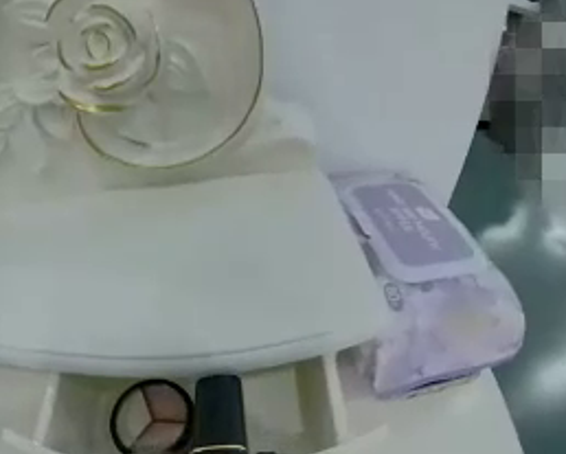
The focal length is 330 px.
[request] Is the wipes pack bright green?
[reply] No, it is pale purple.
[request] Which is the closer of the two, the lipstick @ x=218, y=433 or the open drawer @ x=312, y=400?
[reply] The lipstick
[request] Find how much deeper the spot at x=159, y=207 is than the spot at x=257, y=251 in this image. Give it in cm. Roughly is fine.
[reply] 3 cm
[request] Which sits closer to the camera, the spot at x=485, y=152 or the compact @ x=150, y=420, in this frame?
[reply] The compact @ x=150, y=420
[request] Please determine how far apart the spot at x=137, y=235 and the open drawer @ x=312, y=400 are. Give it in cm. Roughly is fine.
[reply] 14 cm
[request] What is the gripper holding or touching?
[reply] Nothing that can be seen; no gripper is visible.
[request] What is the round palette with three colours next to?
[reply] It is next to a black tube in the open drawer.
